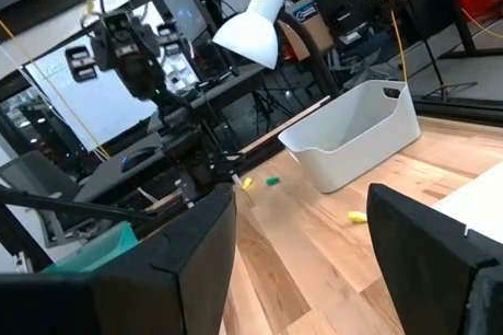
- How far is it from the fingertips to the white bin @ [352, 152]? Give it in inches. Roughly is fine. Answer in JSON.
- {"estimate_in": 16}
